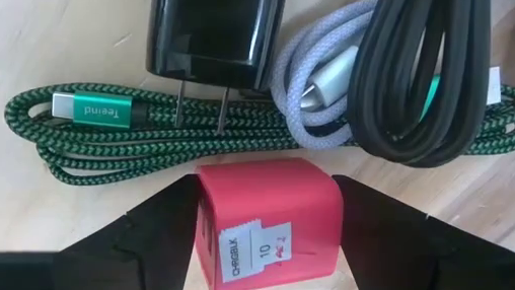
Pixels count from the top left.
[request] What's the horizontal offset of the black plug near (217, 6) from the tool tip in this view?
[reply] Left 1.4 centimetres
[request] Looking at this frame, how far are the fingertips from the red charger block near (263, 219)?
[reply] 1.8 centimetres
